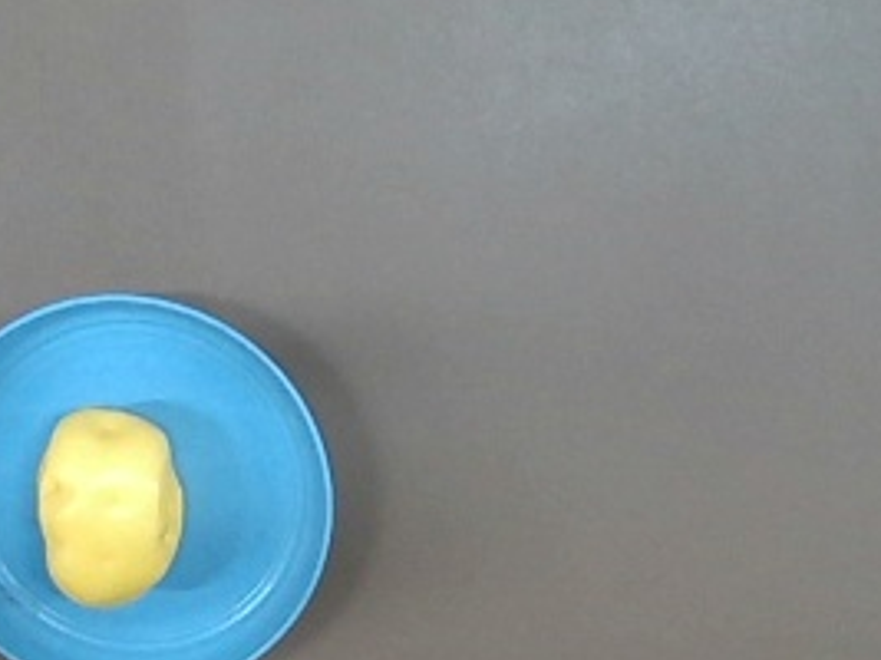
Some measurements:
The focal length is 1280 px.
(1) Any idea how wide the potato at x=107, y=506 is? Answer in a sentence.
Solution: Width-wise, the potato at x=107, y=506 comes in at 6.7 centimetres.
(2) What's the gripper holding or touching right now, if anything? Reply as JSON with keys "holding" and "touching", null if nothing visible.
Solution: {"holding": null, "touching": null}
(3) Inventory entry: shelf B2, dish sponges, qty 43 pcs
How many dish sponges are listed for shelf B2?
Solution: 43 pcs
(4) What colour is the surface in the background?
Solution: The background surface is grey.
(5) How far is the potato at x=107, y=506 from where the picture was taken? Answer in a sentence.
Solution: The potato at x=107, y=506 sits 57.6 centimetres from the camera.
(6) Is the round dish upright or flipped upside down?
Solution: upright
